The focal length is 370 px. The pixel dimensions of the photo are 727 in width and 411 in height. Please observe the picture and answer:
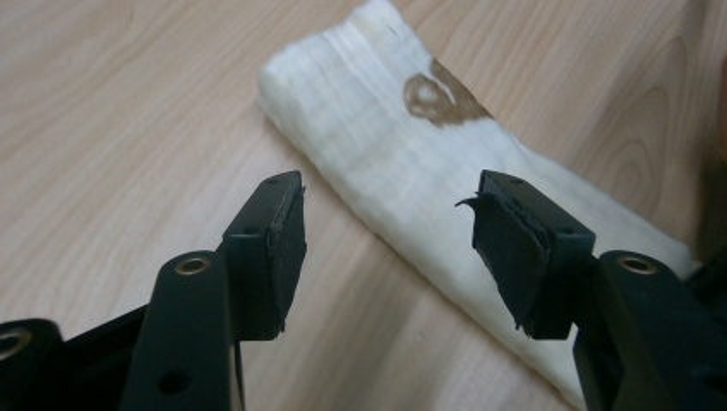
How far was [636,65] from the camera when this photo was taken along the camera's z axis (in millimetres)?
186

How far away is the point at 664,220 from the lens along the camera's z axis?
0.15m

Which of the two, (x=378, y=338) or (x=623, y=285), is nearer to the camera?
(x=623, y=285)

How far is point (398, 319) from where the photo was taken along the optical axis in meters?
0.13

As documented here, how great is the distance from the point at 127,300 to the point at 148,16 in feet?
0.46

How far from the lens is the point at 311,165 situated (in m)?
0.15

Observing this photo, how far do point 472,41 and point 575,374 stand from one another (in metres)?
0.15

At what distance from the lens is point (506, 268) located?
8.6 centimetres

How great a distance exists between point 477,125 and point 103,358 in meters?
0.14

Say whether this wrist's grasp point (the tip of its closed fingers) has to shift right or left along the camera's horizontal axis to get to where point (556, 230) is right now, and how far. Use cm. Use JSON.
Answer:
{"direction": "right", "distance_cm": 2.7}

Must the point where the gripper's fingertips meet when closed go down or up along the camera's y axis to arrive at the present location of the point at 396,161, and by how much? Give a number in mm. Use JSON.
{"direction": "up", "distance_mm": 19}

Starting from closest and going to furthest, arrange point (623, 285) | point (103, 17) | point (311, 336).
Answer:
point (623, 285) → point (311, 336) → point (103, 17)

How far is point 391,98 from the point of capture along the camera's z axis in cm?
15.5

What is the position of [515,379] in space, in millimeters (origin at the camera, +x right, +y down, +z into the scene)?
(52, 59, 126)

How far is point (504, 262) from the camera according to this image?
0.09 m

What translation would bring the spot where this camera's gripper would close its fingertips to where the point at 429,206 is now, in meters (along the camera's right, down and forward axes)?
(0.015, -0.002, 0.029)

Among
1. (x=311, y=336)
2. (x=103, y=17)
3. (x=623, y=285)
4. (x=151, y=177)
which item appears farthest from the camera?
(x=103, y=17)

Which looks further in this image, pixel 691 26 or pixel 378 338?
pixel 691 26

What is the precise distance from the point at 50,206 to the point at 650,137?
25.5 centimetres

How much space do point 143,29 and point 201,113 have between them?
6.0cm

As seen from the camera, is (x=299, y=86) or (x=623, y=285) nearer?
(x=623, y=285)

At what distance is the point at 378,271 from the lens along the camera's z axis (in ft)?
0.45

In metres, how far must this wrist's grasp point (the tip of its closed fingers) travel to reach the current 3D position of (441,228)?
0.03

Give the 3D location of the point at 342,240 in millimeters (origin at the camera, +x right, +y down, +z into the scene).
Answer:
(-8, 13, 142)

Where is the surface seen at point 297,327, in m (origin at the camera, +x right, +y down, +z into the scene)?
(-0.023, 0.042, 0.129)

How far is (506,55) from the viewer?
18.4 cm

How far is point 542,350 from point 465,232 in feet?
0.15
